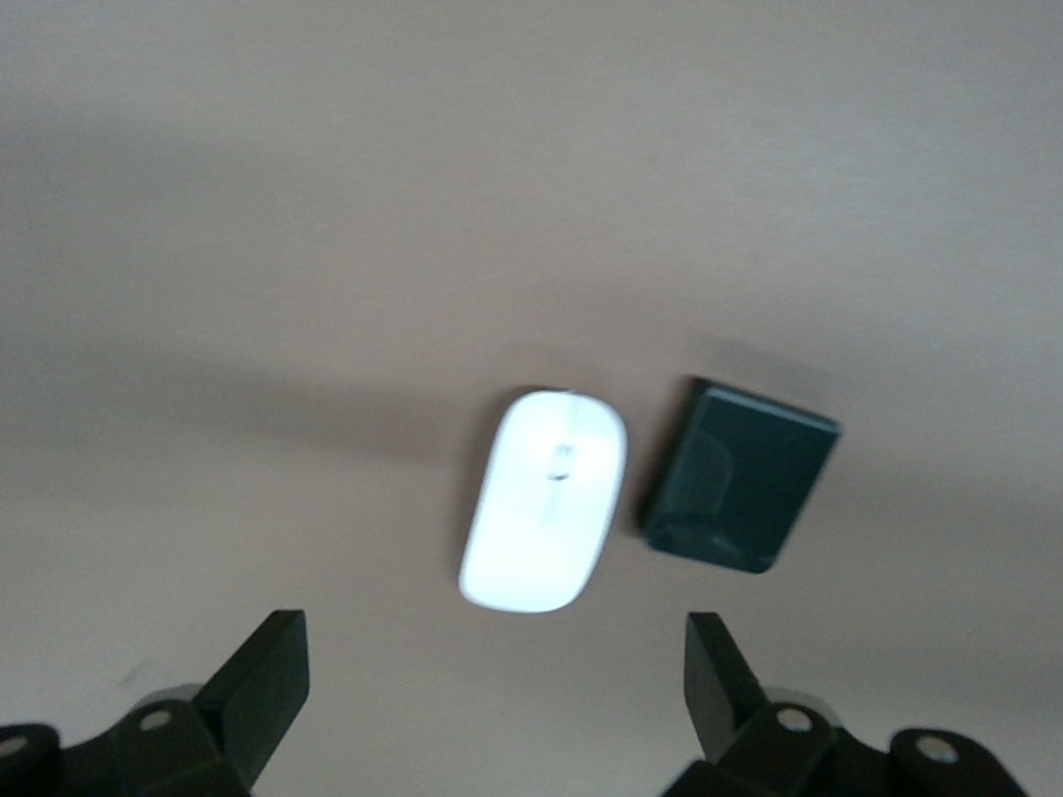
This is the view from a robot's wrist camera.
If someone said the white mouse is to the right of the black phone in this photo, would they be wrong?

yes

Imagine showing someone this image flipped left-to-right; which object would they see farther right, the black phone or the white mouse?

the white mouse

